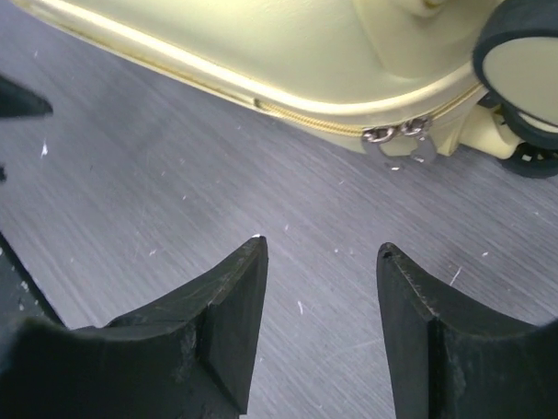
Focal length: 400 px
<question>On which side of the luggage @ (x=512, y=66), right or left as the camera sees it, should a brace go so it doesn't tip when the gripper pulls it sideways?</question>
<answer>Left</answer>
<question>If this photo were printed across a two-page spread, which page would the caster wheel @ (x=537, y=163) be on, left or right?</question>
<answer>Right</answer>
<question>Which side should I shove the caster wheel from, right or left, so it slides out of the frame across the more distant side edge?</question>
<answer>Right</answer>
